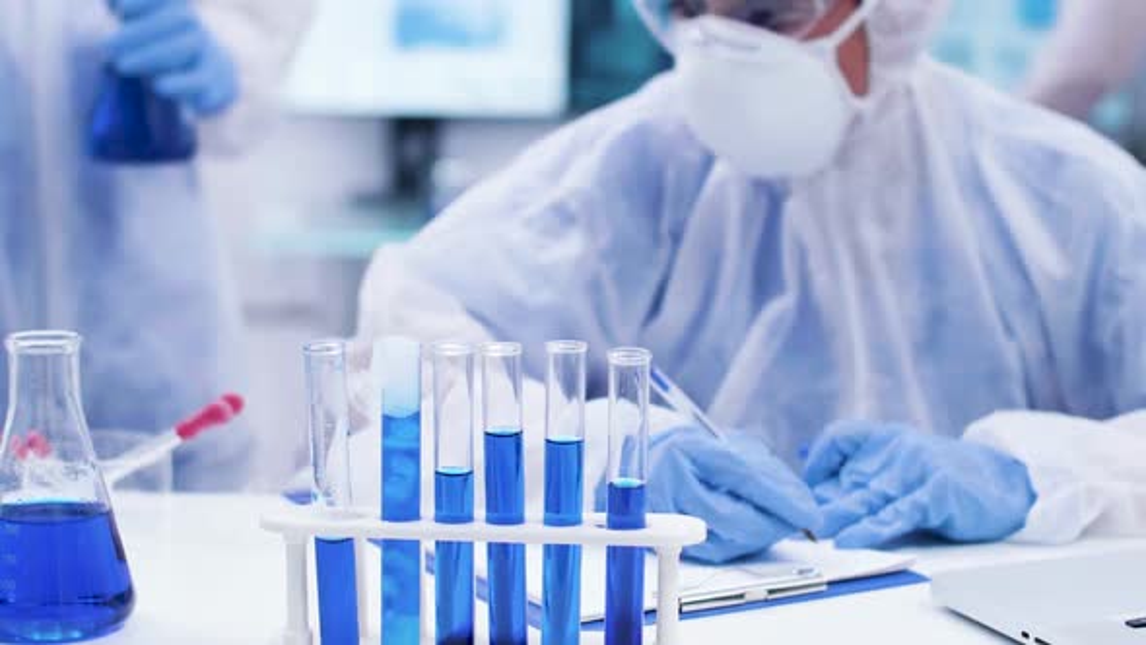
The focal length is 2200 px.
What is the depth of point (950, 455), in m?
1.37
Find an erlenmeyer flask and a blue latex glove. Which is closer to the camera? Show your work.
Erlenmeyer flask: at (136, 125), depth ≈ 188.8 cm
Blue latex glove: at (913, 486), depth ≈ 136.7 cm
Compare the depths: 136.7 < 188.8
Answer: blue latex glove
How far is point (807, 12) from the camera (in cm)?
154.4
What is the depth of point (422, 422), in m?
1.14
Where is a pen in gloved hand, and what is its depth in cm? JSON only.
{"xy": [694, 414], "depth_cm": 131.7}
